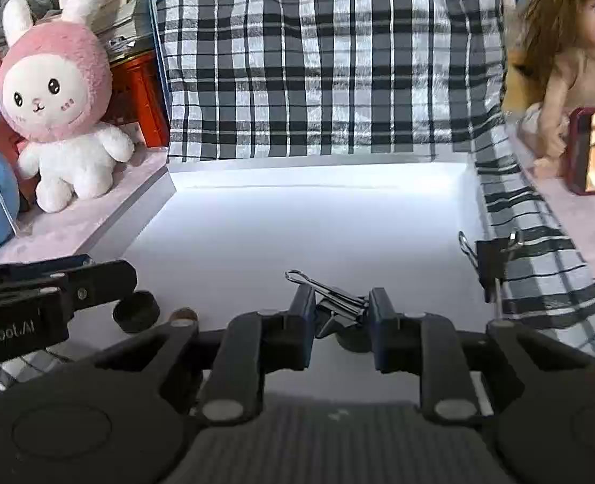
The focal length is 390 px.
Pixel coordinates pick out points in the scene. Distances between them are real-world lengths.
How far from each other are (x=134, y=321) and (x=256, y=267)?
9.8 centimetres

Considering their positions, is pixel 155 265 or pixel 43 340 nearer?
pixel 43 340

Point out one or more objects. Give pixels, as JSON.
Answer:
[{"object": "binder clip", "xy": [330, 298]}]

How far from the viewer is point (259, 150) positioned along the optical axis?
0.449 metres

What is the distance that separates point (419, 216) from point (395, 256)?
0.050m

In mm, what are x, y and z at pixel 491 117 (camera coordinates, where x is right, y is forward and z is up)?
(202, 368, 128)

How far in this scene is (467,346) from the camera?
8.2 centimetres

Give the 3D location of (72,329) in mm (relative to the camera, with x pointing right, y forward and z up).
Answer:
(-175, 270, -71)

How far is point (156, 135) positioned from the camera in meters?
0.527

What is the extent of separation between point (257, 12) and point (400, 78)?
6.93 inches

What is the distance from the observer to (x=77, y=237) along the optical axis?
39.0cm

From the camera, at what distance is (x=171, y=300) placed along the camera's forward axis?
282 millimetres

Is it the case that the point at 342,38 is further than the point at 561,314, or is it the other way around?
the point at 342,38

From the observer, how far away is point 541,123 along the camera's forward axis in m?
0.328

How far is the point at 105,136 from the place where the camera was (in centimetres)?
47.0

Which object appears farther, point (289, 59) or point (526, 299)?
point (289, 59)

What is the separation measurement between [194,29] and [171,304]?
0.323 m

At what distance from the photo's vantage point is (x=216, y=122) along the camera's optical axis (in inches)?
17.69
